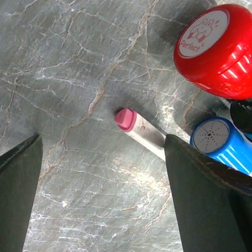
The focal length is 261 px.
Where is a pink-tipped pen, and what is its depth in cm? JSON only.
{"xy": [139, 126], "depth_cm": 14.1}
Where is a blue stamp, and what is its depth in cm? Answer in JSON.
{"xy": [222, 144], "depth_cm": 13.8}
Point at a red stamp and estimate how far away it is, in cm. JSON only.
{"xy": [222, 50], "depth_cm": 9.5}
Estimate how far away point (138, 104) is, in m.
0.14
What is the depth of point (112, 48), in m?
0.12
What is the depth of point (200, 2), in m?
0.12
